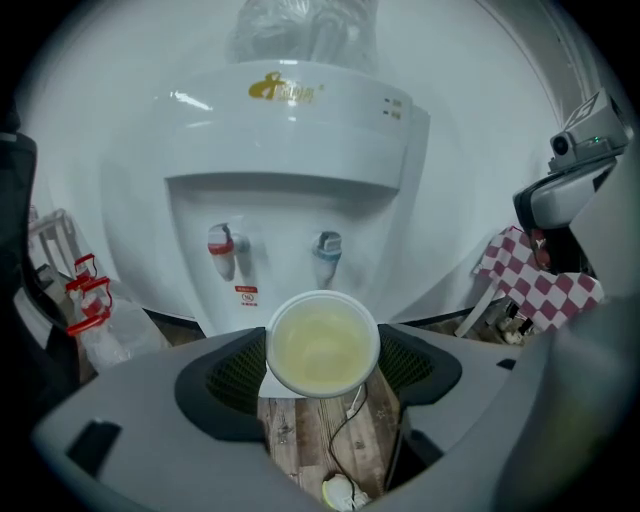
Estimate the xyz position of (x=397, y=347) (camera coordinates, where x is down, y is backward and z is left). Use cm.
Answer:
(4.6, -6.4, -3.8)

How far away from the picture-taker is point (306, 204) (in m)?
0.146

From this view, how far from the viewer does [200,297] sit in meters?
0.181

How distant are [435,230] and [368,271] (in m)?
0.497

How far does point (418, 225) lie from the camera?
47.6 cm

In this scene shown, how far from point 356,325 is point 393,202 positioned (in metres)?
0.125

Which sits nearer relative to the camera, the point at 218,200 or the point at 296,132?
the point at 296,132

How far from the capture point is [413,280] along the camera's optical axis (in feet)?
1.995

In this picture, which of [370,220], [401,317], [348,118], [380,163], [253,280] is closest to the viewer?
[348,118]

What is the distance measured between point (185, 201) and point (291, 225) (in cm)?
11.5

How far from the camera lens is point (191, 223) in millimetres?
130

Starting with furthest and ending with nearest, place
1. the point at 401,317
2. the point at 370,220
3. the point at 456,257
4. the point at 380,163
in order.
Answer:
the point at 401,317, the point at 456,257, the point at 370,220, the point at 380,163

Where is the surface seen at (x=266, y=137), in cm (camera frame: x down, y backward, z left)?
(-9.4, -9.8, 4.4)

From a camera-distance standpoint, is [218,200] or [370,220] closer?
[218,200]

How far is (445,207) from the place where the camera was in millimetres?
453

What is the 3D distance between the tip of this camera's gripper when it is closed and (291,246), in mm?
102

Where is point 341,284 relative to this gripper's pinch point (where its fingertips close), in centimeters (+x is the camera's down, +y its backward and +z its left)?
(-1.1, -10.6, -2.1)

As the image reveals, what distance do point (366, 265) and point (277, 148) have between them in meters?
0.161

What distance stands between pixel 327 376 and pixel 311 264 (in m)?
0.135

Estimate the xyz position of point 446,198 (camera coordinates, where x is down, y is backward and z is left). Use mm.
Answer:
(-207, -436, -453)

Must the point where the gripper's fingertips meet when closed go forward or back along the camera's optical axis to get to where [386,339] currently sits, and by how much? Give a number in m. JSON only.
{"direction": "back", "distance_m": 0.036}

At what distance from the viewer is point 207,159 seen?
0.098m

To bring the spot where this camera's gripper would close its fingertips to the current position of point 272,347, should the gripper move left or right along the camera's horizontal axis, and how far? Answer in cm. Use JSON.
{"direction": "left", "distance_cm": 3.6}

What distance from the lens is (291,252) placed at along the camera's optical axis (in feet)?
0.596

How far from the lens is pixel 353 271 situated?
20.1 centimetres

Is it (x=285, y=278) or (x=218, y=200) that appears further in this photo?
(x=285, y=278)

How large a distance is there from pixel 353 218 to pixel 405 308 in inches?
29.56
